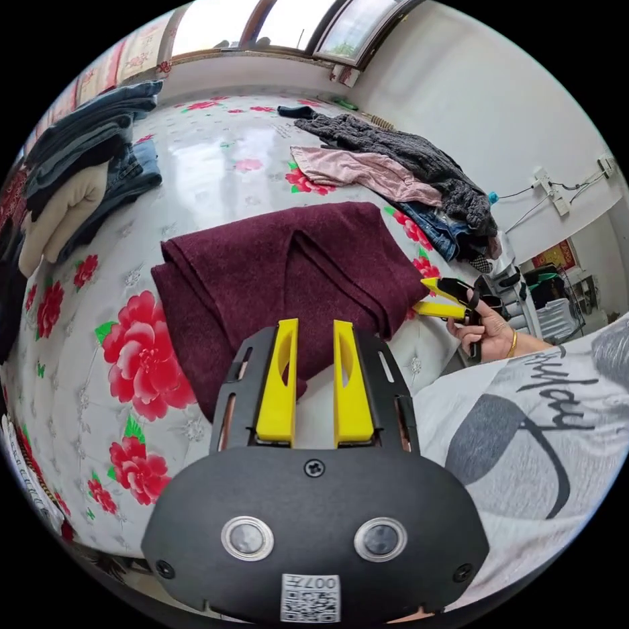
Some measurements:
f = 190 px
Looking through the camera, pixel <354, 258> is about 36 centimeters away.
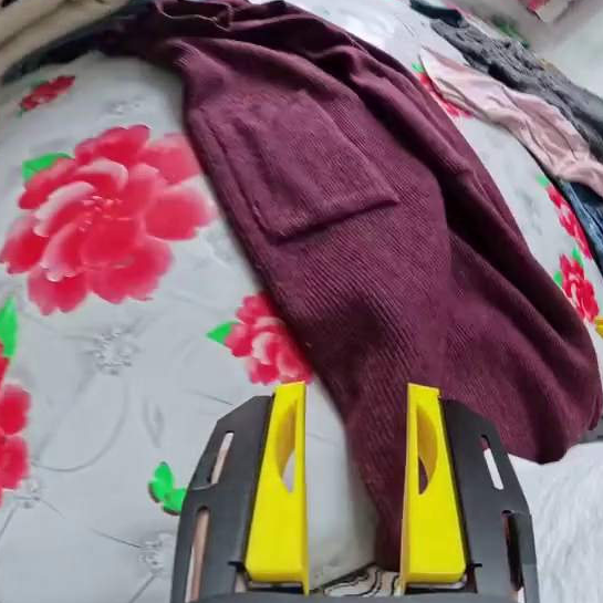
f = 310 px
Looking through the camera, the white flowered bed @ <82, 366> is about 21 centimeters away.
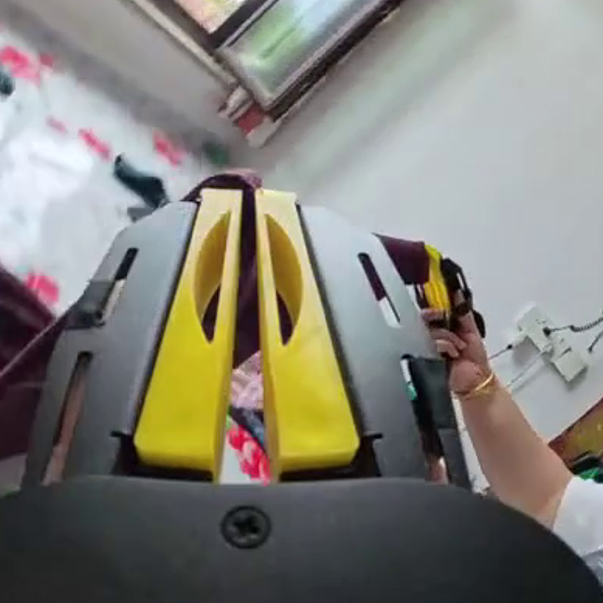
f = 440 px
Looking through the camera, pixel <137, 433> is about 7 centimeters away.
